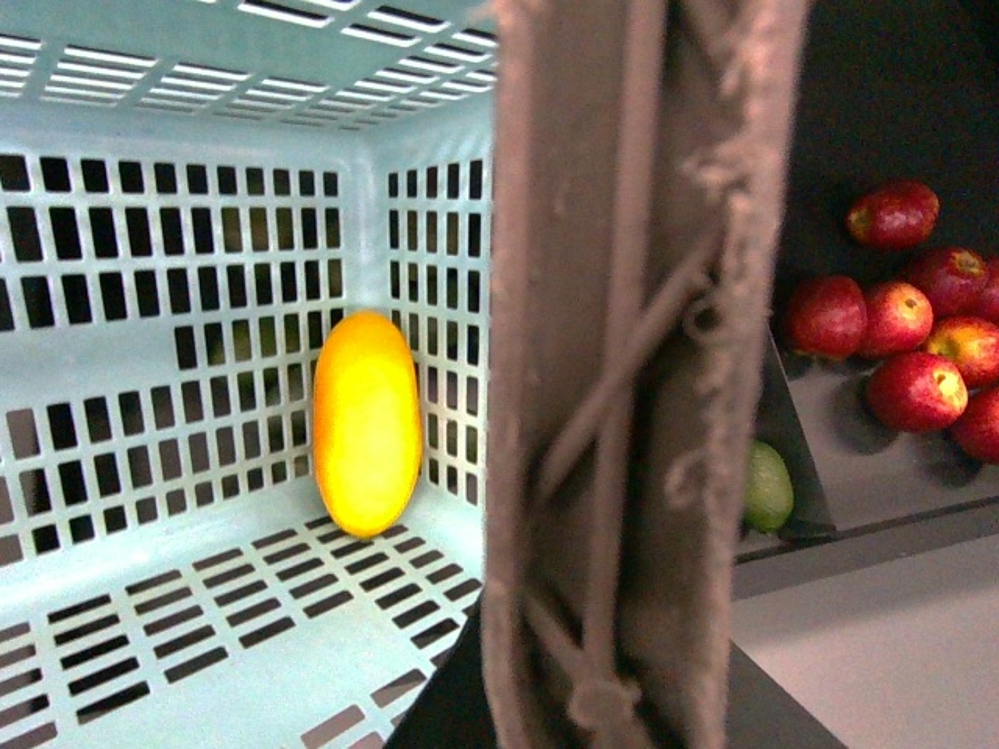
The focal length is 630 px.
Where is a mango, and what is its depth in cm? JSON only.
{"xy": [366, 423], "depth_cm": 29.3}
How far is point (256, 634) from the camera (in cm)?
26.2
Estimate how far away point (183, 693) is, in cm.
23.4
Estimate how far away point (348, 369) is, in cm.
29.6
